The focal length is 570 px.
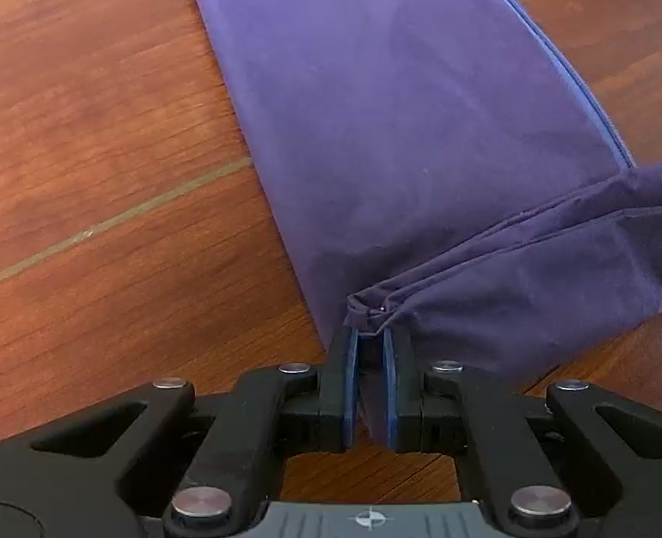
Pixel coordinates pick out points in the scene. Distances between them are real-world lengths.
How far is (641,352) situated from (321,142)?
13.7 centimetres

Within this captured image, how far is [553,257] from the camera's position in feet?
0.548

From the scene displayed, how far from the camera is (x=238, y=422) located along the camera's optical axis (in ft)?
0.277

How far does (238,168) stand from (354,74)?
0.197 ft

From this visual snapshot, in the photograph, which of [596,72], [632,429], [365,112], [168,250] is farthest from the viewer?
[596,72]

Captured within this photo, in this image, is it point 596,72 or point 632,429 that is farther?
point 596,72

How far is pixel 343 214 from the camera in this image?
186mm

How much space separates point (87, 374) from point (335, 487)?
7.7 centimetres

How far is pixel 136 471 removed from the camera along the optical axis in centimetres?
7.2

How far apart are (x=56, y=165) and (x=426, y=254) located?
130 millimetres

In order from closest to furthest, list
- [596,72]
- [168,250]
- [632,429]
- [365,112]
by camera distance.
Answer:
1. [632,429]
2. [168,250]
3. [365,112]
4. [596,72]

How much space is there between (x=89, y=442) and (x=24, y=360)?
0.092m

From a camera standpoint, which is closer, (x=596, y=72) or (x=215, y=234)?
(x=215, y=234)

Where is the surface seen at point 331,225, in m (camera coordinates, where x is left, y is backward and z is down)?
(0.000, -0.184, -0.014)

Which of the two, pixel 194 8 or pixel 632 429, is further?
pixel 194 8

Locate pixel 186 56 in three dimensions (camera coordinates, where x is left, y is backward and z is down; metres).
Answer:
(0.058, -0.211, -0.082)

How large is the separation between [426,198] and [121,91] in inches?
4.71

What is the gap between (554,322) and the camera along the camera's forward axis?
0.544 feet

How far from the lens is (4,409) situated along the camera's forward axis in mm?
147

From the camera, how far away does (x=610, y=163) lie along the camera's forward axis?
0.206 meters

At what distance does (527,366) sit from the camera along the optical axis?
0.537 ft

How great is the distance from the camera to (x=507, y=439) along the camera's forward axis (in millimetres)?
77

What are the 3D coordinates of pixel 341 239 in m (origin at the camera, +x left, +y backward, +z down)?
(-0.003, -0.181, -0.009)
